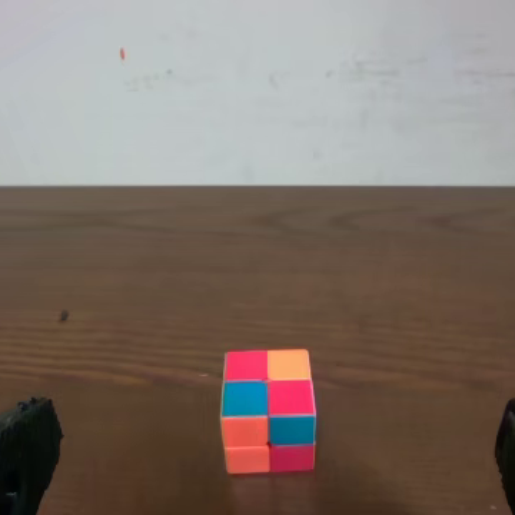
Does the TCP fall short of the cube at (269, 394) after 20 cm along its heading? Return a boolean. False
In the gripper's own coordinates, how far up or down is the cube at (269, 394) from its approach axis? Down 10.4 cm
